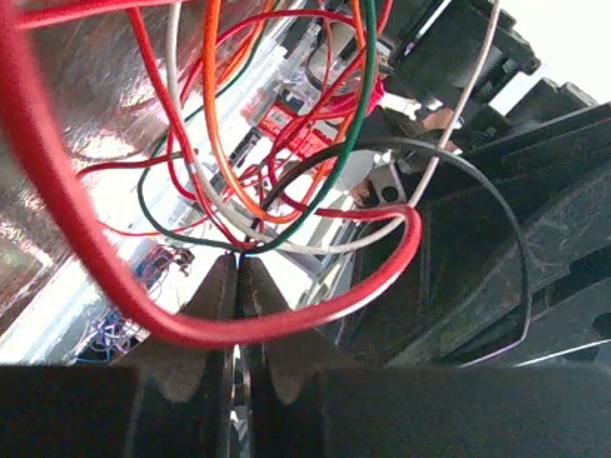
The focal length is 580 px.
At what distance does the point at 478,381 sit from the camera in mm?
36

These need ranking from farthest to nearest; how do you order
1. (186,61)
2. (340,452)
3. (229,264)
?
1. (186,61)
2. (229,264)
3. (340,452)

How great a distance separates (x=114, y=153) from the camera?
0.165m

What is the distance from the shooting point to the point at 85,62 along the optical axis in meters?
0.092

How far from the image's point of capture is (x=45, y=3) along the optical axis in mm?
64

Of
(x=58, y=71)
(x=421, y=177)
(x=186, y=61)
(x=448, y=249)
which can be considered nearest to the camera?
(x=58, y=71)

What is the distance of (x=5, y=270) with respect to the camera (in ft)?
0.452

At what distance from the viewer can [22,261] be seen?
0.149 meters

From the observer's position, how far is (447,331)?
161mm

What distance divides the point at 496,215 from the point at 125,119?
0.118 meters

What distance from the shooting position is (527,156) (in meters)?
0.189

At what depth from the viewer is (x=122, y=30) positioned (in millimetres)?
97

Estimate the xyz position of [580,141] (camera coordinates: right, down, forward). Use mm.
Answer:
(82, -26, 181)

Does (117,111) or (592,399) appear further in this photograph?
(117,111)

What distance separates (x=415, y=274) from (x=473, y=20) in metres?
0.301

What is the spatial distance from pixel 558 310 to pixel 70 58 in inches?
5.80

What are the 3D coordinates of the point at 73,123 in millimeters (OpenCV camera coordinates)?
(-45, -20, 108)

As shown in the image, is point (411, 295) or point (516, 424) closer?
point (516, 424)

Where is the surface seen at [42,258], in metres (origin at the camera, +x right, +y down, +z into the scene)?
(-0.079, 0.009, 0.168)

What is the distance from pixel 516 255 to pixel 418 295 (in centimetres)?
2.9

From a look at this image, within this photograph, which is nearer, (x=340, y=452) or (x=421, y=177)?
(x=340, y=452)

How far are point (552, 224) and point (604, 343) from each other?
3.8 centimetres

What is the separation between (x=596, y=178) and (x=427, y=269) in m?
0.052
